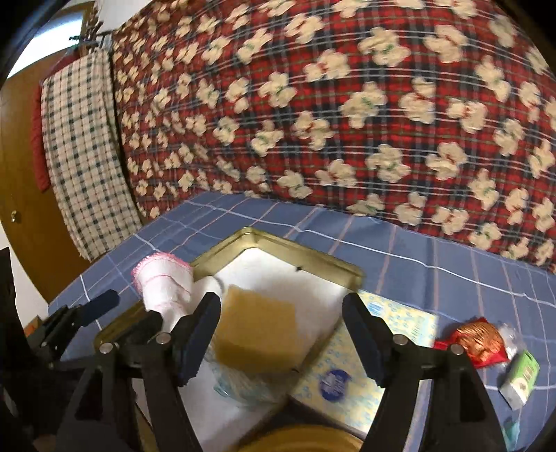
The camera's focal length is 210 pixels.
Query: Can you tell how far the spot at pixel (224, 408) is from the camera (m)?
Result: 0.15 metres
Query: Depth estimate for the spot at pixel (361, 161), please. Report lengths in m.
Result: 0.34 metres
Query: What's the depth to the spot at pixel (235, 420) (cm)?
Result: 14 centimetres
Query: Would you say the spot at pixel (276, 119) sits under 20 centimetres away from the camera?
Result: Nope
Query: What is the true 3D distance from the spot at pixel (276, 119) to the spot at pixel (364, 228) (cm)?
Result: 27 centimetres
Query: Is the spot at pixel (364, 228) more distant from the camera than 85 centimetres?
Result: Nope
